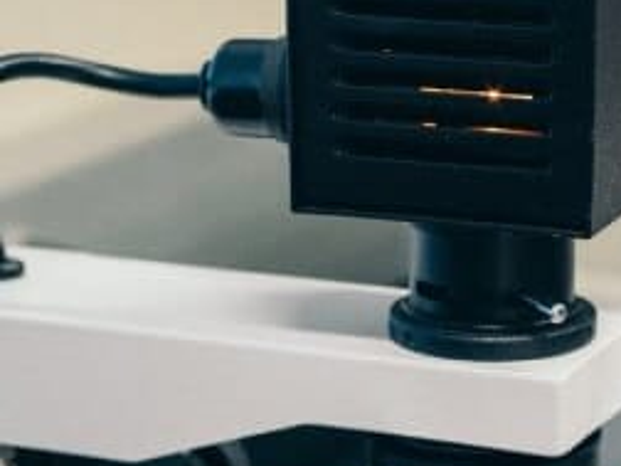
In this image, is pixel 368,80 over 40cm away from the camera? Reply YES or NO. YES
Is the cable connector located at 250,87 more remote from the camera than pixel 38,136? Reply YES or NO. NO
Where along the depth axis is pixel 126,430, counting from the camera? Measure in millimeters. I'd estimate 863mm.
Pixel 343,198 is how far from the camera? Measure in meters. That's 0.79m.
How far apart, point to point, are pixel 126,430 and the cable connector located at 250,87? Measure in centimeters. About 10cm, straight-line.
